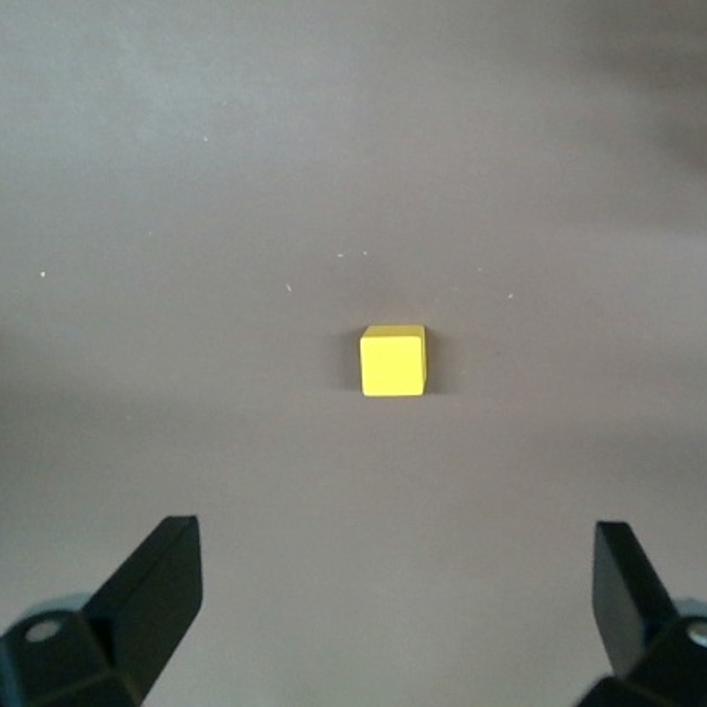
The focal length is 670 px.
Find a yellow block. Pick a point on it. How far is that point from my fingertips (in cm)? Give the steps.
Where the fingertips would meet: at (403, 537), depth ≈ 16.4 cm
Yellow block: at (392, 350), depth ≈ 54.2 cm
Ahead = object depth − fingertip depth = 54.2 − 16.4 = 37.8 cm
Right of the fingertips ≈ -3.4 cm
Down from the fingertips ≈ -1.4 cm
Total distance = √(ahead² + right² + down²) = √(37.8² + (-3.4)² + (-1.4)²) = 38.0 cm
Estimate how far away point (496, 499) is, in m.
0.616
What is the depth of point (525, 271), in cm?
58.1
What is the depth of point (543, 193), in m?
0.570
